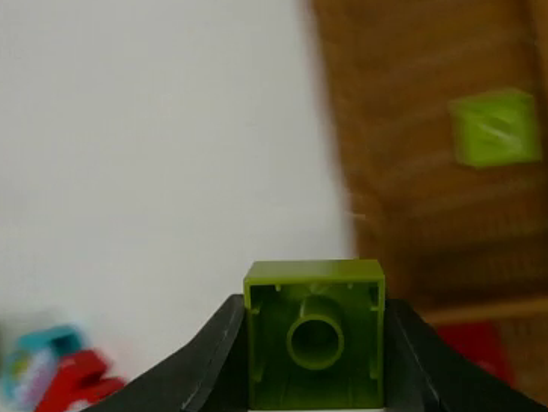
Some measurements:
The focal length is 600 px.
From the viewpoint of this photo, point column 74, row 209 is 453 millimeters away.
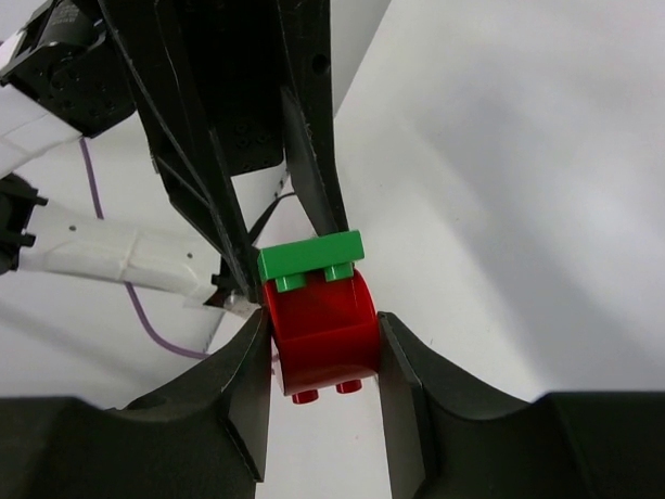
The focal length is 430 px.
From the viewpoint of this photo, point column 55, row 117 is 263 millimeters away.
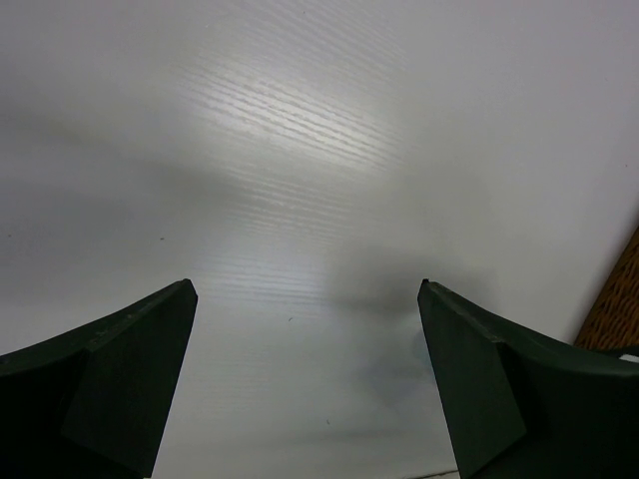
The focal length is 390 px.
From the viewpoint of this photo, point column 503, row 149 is 308 millimeters away.
